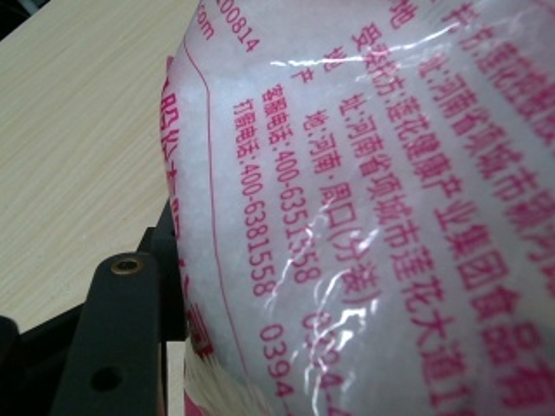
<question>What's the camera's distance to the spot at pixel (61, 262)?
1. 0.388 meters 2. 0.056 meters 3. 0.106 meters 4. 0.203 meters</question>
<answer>4.</answer>
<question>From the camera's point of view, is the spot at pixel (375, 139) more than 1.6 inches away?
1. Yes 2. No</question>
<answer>1.</answer>
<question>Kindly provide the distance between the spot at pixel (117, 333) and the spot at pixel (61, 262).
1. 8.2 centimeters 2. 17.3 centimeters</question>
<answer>2.</answer>
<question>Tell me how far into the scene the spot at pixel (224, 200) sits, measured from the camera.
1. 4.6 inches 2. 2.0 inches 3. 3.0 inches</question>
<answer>3.</answer>
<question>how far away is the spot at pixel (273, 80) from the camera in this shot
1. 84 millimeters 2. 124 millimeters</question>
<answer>1.</answer>
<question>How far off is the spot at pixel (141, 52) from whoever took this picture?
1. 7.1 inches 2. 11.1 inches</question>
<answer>2.</answer>
